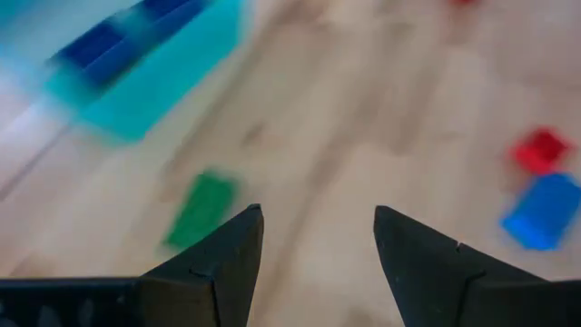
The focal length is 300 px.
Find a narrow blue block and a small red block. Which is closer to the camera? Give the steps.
Narrow blue block: pixel (537, 222), depth ≈ 22.3 cm
Small red block: pixel (539, 153), depth ≈ 24.7 cm
Depths: 22.3 < 24.7
Closer: narrow blue block
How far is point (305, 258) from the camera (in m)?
0.221
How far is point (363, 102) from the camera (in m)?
0.277
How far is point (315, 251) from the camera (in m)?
0.223
